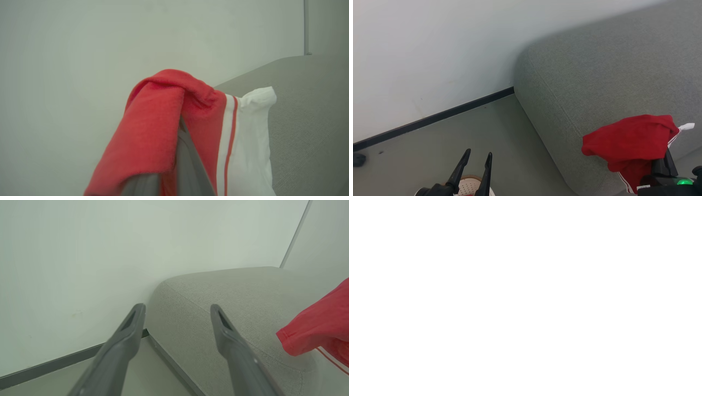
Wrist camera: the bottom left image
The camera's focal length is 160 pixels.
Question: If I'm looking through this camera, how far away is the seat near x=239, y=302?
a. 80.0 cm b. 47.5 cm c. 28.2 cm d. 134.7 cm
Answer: b.

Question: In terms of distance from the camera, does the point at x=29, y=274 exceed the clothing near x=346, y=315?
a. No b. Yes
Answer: b.

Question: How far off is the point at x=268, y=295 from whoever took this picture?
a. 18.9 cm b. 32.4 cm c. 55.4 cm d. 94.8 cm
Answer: c.

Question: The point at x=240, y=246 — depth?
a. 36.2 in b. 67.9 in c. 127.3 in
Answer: a.

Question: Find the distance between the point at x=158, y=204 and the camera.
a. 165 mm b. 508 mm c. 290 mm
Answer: b.

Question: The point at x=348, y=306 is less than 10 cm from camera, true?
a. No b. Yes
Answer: a.

